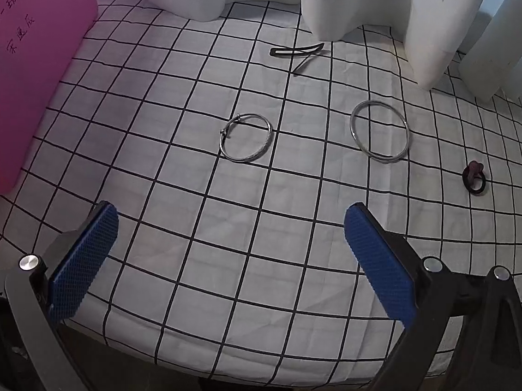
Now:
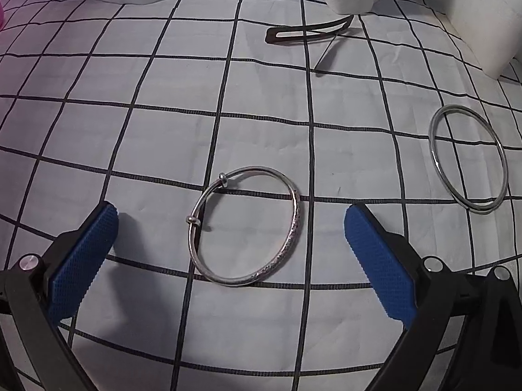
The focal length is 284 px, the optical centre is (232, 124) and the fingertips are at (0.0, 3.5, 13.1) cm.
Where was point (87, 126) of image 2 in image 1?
[171, 88]
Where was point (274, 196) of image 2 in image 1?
[260, 127]
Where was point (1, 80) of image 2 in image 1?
[108, 56]
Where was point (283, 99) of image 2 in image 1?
[272, 86]
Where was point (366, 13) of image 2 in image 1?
[337, 41]
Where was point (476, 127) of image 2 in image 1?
[391, 116]
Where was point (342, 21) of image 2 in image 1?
[316, 46]
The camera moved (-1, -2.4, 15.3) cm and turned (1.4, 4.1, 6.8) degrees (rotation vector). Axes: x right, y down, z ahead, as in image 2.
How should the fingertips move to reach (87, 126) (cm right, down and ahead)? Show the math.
In image 1: (171, 88)
Lens distortion: too large to triangulate
Depth by eye ~ 14.1 cm
Right of the camera ~ -7.9 cm
Down from the camera ~ 0.1 cm
Offset = (right, down, depth) - fingertips = (-7.9, 0.1, 14.1) - (0.0, 3.5, 13.1) = (-7.9, -3.4, 1.0) cm
Between the fingers? no
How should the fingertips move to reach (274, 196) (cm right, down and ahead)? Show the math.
In image 1: (260, 127)
Lens distortion: small
Without the rotation = (260, 127) rotated by (-1.4, -4.1, -6.8) degrees = (240, 132)
Parallax in y = 132 - 196 = -64 px
Pixels from centre = 132 - 124 = 8 px
Depth = (focal length * move down - pixels from centre * move ahead) / parallax = (284 * (-2.4) - 8 * 15.3) / (-64) = (-681.6 - 122.4) / (-64) = -804 / (-64) = 12.6 cm
Right of the camera = (x - centre x) * depth / focal length = (274 - 232) * 12.6 / 284 = 1.9 cm
Down from the camera = (y - centre y) * depth / focal length = (196 - 124) * 12.6 / 284 = 3.2 cm
Offset = (right, down, depth) - fingertips = (1.9, 3.2, 12.6) - (0.0, 3.5, 13.1) = (1.9, -0.3, -0.5) cm
Between the fingers? yes
